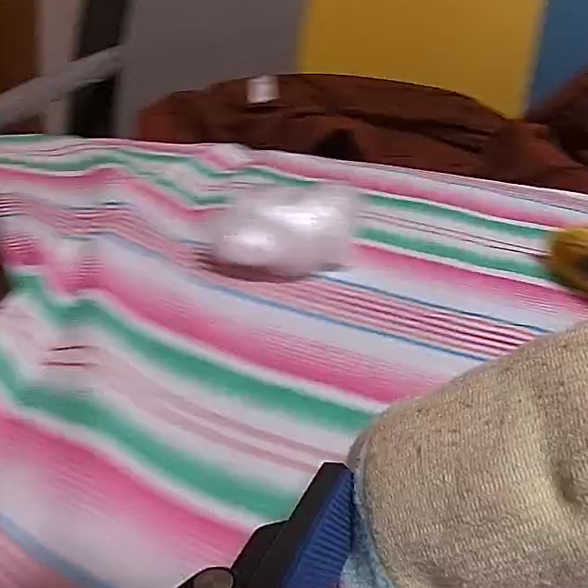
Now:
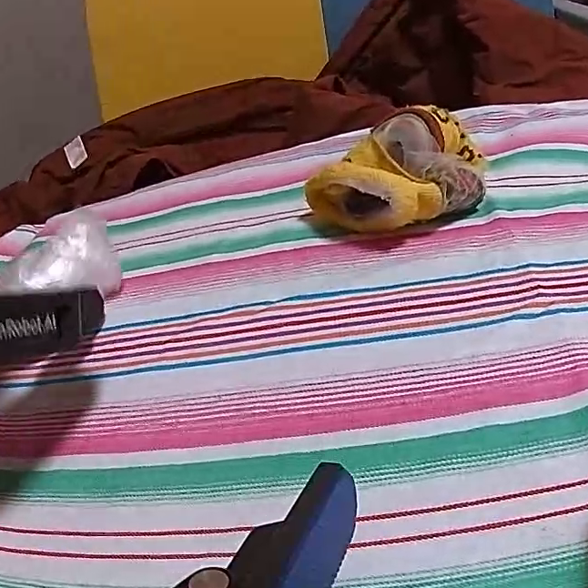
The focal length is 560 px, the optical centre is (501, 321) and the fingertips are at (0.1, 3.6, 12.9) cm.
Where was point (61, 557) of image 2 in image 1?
[280, 461]
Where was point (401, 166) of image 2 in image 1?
out of view
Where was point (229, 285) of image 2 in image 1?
[463, 290]
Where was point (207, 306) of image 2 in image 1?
[443, 301]
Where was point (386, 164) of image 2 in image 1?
out of view
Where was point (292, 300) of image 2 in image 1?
[523, 327]
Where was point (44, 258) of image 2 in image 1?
[304, 199]
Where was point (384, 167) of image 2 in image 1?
out of view
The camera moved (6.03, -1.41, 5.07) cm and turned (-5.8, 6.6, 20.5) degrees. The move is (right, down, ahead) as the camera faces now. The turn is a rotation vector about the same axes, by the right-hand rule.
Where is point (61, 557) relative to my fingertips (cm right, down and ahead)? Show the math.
In image 1: (280, 461)
Lens distortion: too large to triangulate
Estimated depth ≈ 11.7 cm
Right of the camera ≈ -13.1 cm
Down from the camera ≈ 7.0 cm
From the fingertips = (right, down, depth) - fingertips = (-13.1, 7.0, 11.7) - (0.1, 3.6, 12.9) = (-13.2, 3.4, -1.2) cm
Between the fingers? no
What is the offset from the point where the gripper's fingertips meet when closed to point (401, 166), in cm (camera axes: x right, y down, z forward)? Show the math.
In image 1: out of view, so can't triangulate
Estimated depth ≈ 22.5 cm
Right of the camera ≈ -4.2 cm
Down from the camera ≈ -6.5 cm
From the fingertips = (right, down, depth) - fingertips = (-4.2, -6.5, 22.5) - (0.1, 3.6, 12.9) = (-4.3, -10.1, 9.6) cm
Between the fingers? no
